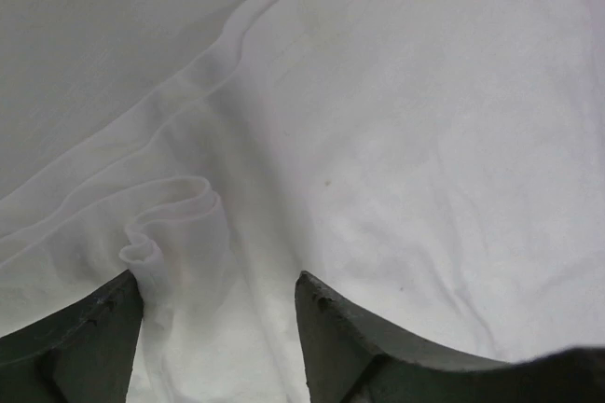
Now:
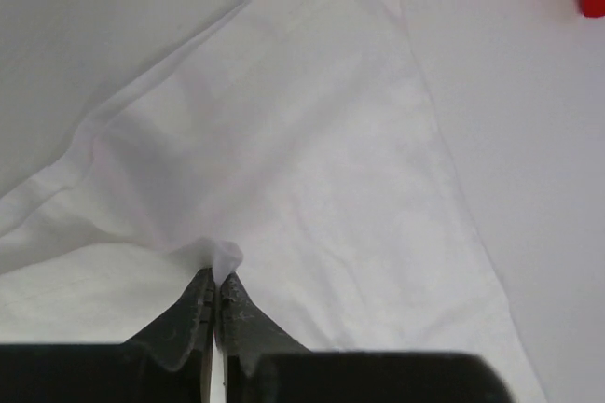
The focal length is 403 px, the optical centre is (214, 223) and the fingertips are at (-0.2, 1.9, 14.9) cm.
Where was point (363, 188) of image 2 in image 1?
[504, 118]
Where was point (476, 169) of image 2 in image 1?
out of view
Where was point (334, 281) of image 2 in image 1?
[460, 224]
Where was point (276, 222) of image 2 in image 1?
[414, 149]
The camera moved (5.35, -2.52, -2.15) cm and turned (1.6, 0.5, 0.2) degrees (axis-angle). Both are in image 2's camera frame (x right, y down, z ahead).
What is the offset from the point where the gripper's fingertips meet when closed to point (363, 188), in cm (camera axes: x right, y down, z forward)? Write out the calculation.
In image 1: (504, 118)
Lens distortion: small
Corrected for the turn = (504, 118) rotated by (-1.6, -0.5, -0.2) degrees = (496, 130)
Disparity in x = 496 − 363 = 133 px
Pixels from centre = 496 − 214 = 282 px
Depth = (focal length × move right − pixels from centre × move ahead) / disparity = (403 × 5.35 − 282 × (-2.15)) / 133 = (2156.05 − (-606.3)) / 133 = 2762.35 / 133 = 20.8 cm
Right of the camera = (x − centre x) × depth / focal length = (363 − 214) × 20.8 / 403 = 7.7 cm
Down from the camera = (y − centre y) × depth / focal length = (188 − 223) × 20.8 / 403 = -1.8 cm
Offset = (right, down, depth) − fingertips = (7.7, -1.8, 20.8) − (-0.2, 1.9, 14.9) = (7.9, -3.7, 5.9) cm
Between the fingers? no
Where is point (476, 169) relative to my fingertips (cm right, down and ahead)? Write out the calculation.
In image 1: out of view, so can't triangulate
Depth ≈ 21.6 cm
Right of the camera ≈ 14.3 cm
Down from the camera ≈ -2.9 cm
Offset = (right, down, depth) − fingertips = (14.3, -2.9, 21.6) − (-0.2, 1.9, 14.9) = (14.5, -4.8, 6.7) cm
Between the fingers? no
